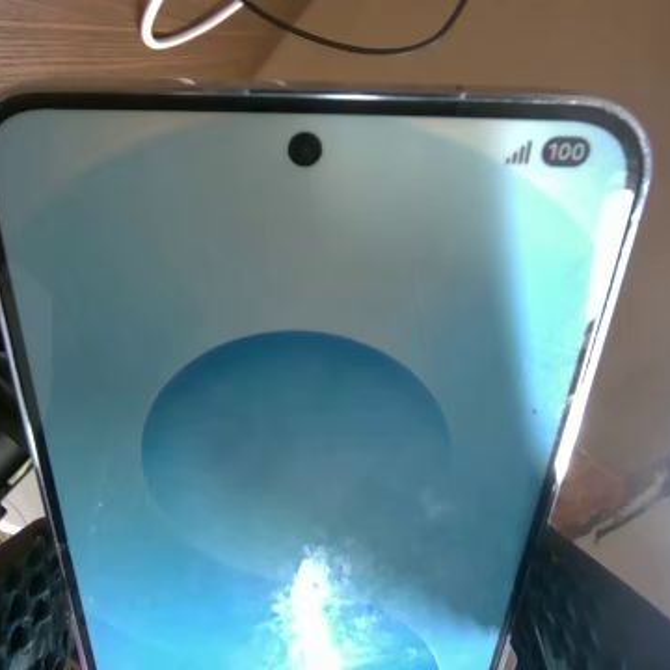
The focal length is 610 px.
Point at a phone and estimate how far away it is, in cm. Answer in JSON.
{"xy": [306, 270], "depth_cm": 6.8}
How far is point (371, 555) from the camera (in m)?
0.09
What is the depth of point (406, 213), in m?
0.07
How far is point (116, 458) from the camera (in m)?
0.08
